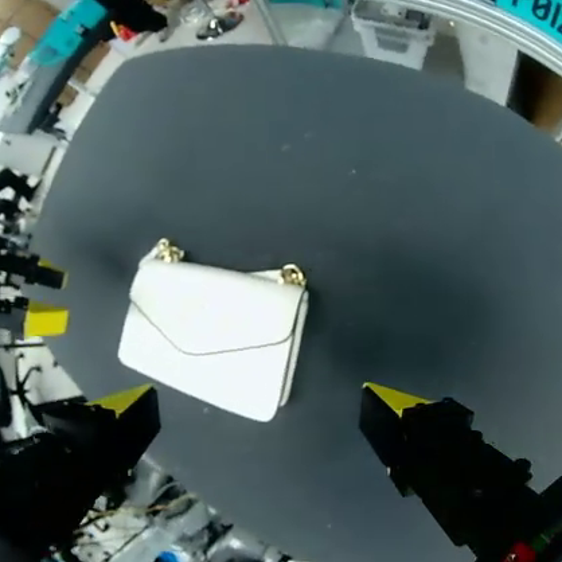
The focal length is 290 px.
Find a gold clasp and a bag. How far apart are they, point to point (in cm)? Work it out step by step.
Gold clasp: pixel (168, 252), depth ≈ 33.3 cm
Bag: pixel (213, 332), depth ≈ 27.1 cm
Gap in the image plane ≈ 10.8 cm
Depth gap = 33.3 - 27.1 = 6.2 cm
Total distance = √(gap in the image plane² + depth gap²) = √(10.8² + 6.2²) = 12.5 cm
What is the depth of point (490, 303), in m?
0.23
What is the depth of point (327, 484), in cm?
27.2
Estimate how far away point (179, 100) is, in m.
0.41
